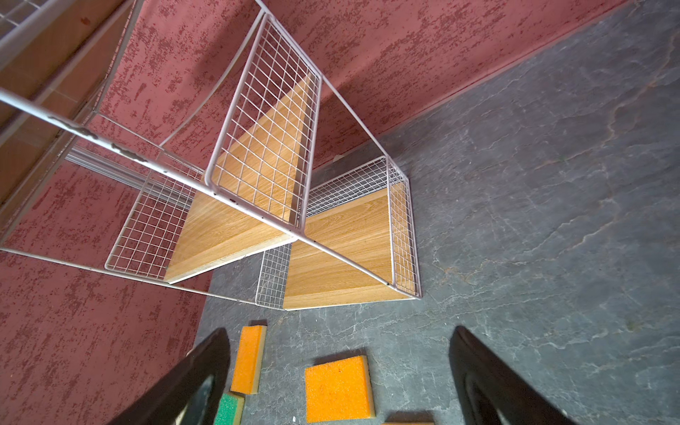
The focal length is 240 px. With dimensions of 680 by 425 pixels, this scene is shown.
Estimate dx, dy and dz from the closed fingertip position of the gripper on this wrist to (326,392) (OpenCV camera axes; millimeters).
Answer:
(-14, 215, 271)

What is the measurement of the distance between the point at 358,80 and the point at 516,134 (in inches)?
10.88

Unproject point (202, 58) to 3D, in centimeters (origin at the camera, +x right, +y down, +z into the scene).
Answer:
(-24.0, -25.0, 42.9)

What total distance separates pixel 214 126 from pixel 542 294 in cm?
65.9

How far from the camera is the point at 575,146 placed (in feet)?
0.982

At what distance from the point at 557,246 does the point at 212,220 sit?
41.5 cm

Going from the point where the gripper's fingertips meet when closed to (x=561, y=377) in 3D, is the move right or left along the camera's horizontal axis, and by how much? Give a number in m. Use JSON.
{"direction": "right", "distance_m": 0.223}

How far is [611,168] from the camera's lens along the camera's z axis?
0.887ft

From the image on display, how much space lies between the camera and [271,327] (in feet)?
1.734

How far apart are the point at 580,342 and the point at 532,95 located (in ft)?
1.025

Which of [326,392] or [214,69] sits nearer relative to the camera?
[326,392]

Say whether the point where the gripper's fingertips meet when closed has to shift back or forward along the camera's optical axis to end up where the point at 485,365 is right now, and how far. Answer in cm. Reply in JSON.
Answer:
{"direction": "back", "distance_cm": 2.2}

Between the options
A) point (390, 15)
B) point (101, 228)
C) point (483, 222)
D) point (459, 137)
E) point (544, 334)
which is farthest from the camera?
point (101, 228)

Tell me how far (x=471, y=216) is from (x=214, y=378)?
35.9 centimetres

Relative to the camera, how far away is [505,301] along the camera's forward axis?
28.6cm

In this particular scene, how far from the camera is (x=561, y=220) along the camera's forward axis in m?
0.281

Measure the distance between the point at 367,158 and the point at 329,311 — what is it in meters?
0.309

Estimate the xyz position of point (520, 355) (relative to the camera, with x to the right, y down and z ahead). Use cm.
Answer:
(20.1, 15.2, 25.9)

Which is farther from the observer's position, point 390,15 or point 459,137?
point 459,137

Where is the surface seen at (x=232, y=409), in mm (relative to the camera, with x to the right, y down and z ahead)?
(-210, 386, 484)

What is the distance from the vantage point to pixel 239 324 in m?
0.610

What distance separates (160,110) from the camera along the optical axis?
0.534 metres

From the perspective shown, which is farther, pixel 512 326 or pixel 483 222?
pixel 483 222

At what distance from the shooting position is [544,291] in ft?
0.875

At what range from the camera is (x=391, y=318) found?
1.198 feet

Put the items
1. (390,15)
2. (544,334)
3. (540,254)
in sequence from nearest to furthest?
(544,334), (540,254), (390,15)

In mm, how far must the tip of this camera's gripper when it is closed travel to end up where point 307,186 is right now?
136
